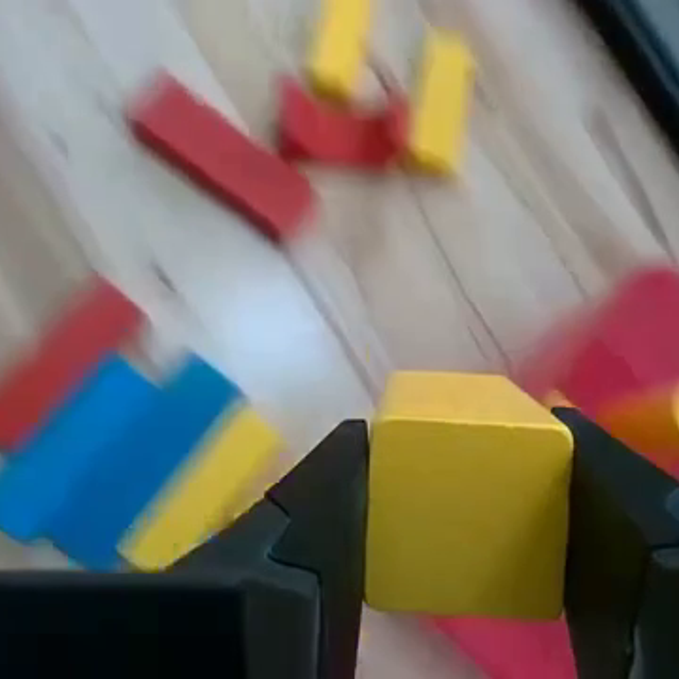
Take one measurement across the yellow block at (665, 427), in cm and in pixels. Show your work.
Physical span ≈ 3.6 cm
Endpoints: (655, 388), (675, 466)
Span in the image = √((675 - 655)² + (466 - 388)²) = 81 px
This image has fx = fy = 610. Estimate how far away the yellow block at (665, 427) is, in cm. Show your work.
Depth = focal length · physical span / span in the image = 610 · 3.6 / 81 = 27.1 cm
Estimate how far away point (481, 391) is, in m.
0.114
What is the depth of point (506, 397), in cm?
10.8
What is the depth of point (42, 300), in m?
0.262
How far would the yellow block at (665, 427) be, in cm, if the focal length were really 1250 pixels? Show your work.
Depth = focal length · physical span / span in the image = 1250 · 3.6 / 81 = 55.6 cm
